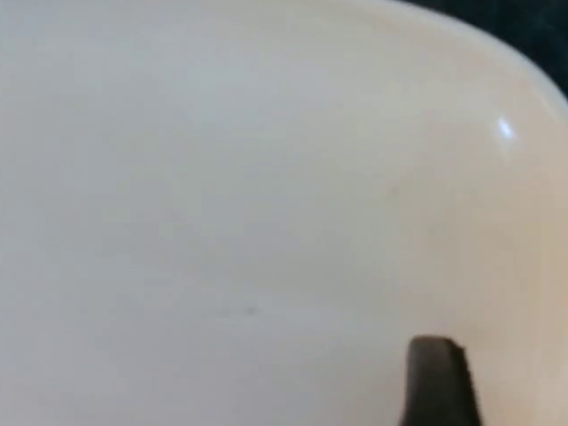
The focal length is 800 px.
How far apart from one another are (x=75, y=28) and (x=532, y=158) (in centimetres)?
10.8

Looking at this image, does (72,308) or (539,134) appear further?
(72,308)

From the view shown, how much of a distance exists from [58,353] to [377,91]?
0.103m

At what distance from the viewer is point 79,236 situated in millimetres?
197

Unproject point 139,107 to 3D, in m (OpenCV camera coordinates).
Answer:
(-0.033, -0.024, 0.186)

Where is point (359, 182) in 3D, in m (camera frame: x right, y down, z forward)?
(0.016, -0.006, 0.168)

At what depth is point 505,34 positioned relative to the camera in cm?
14.8

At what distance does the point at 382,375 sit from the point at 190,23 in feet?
0.283

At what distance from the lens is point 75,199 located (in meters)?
0.196

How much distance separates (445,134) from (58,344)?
109mm

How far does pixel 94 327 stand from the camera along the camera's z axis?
0.198 meters

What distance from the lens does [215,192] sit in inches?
7.16

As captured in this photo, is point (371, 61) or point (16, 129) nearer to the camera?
point (371, 61)

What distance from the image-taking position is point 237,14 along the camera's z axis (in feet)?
0.559

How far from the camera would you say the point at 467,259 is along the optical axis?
6.30 inches

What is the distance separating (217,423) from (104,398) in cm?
3.0

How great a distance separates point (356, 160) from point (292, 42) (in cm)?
2.8

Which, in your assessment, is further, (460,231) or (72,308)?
(72,308)

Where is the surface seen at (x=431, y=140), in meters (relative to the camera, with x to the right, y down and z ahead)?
(0.030, -0.015, 0.160)

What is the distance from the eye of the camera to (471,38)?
0.148 m

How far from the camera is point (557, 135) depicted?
145 millimetres
